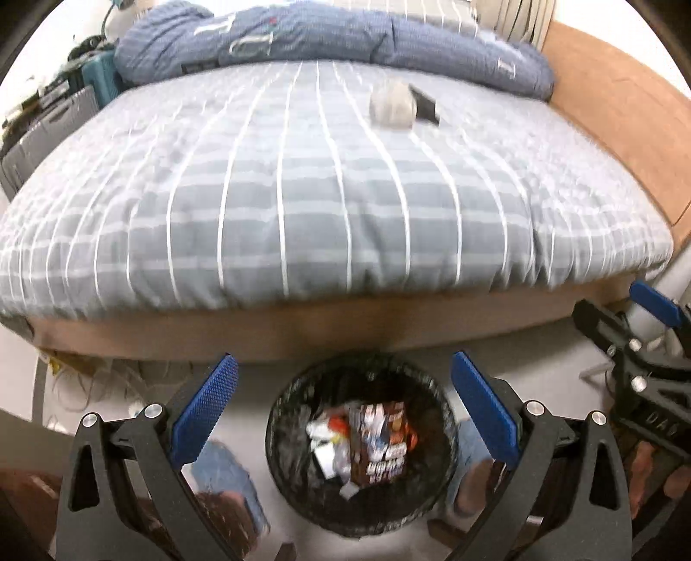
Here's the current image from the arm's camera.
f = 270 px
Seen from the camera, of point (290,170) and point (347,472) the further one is point (347,472).
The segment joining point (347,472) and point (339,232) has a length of 438 mm.
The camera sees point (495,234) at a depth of 207 mm.
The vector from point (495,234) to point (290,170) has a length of 188 mm.
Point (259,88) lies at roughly 384 mm from the camera.
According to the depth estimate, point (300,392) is 372 mm from the camera.
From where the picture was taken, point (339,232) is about 194 mm away.
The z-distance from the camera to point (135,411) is 480 mm.
